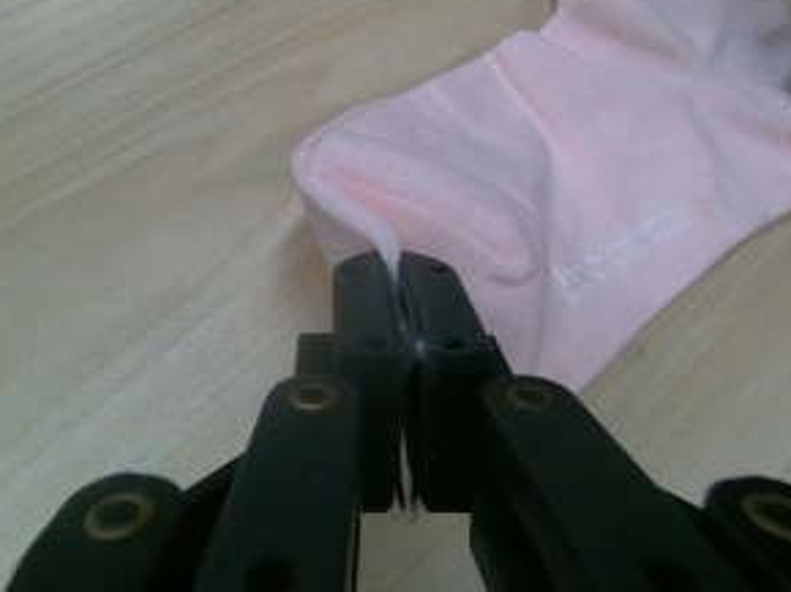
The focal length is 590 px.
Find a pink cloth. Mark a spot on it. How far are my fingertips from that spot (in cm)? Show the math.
Where the fingertips would meet: at (383, 304), depth ≈ 11.4 cm
Pink cloth: at (576, 167), depth ≈ 14.9 cm
Forward = object depth − fingertip depth = 14.9 − 11.4 = 3.5 cm
Right of the fingertips ≈ 5.2 cm
Down from the fingertips ≈ -3.2 cm
Total distance = √(forward² + right² + down²) = √(3.5² + 5.2² + (-3.2)²) = 7.0 cm
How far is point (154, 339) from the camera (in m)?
0.130
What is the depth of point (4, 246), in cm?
13.2
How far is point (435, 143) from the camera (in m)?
0.140
